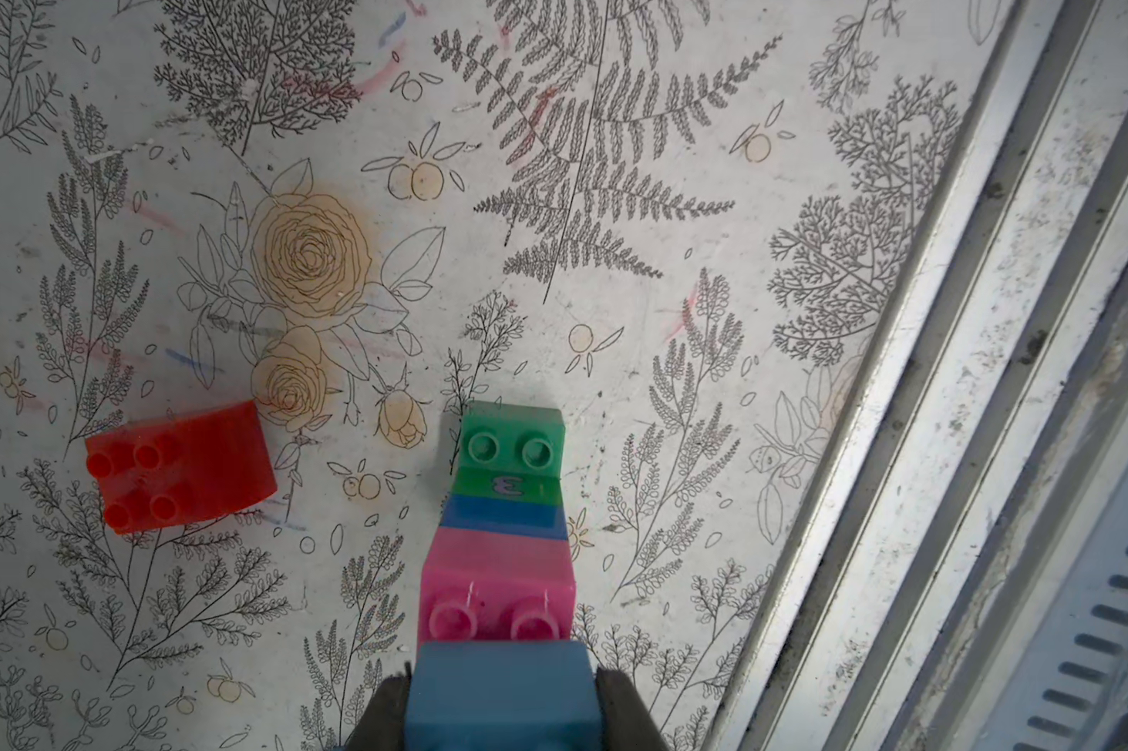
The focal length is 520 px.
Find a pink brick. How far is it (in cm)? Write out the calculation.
Position in the image: (495, 579)
Endpoints: (422, 583), (575, 595)
Span in pixels = √((575 - 422)² + (595 - 583)²) = 153 px
Actual span ≈ 3.0 cm
Depth = focal length · actual span / span in pixels = 520 · 3.0 / 153 = 10.2 cm
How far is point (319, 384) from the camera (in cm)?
17.7
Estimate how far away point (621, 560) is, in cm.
18.6
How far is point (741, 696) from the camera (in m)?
0.194
